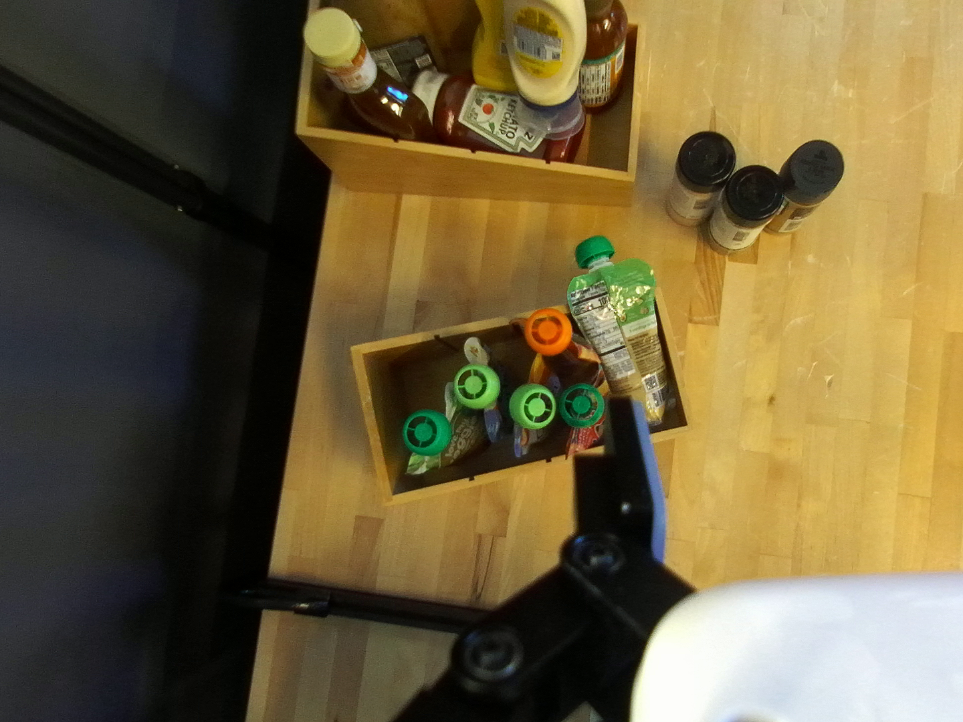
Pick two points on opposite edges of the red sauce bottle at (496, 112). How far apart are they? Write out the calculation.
True span ≈ 4.9 cm
Endpoints: (489, 150), (501, 91)
Span in the image = √((501 - 489)² + (150 - 91)²) = 60 px
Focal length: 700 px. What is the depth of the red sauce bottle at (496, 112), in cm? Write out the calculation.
Depth = focal length × true span / span in the image = 700 × 4.9 / 60 = 57.2 cm
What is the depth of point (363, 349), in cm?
57.8
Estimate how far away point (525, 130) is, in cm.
59.6
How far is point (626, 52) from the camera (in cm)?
61.5
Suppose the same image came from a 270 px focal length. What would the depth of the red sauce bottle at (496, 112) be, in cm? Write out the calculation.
Depth = focal length × true span / span in the image = 270 × 4.9 / 60 = 22.1 cm
